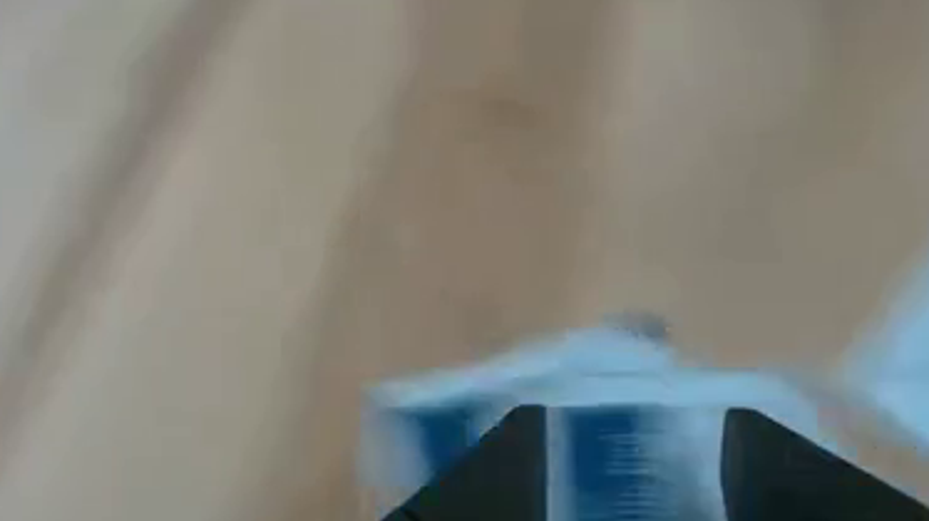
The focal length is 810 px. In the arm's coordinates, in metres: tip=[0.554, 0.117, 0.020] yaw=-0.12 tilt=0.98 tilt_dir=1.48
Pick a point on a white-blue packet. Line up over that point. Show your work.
White-blue packet: at (619, 502)
Going straight down, the gripper lands at: (633, 501)
Gap right in the image ≈ -0.003 m
Gap up in the image ≈ 0.000 m
Image right, in the arm's axes = (cos(yaw), sin(yaw)) = (cos(-0.12), sin(-0.12)) = (0.993, -0.120)
Image up, in the arm's axes = (-sin(yaw), cos(yaw)) = (0.120, 0.993)
Move = gap right × image right + gap up × image up = -0.003 × (0.993, -0.120) + 0.000 × (0.120, 0.993) = (-0.003, 0.000) m
Goal = tip + move = (0.554, 0.117) + (-0.003, 0.000) = (0.551, 0.117) m
Distance to move = √((-0.003)² + 0.000²) = 0.003 m
Lined up before moving (within 0.02 m)? 0.003 < 0.02, so yes
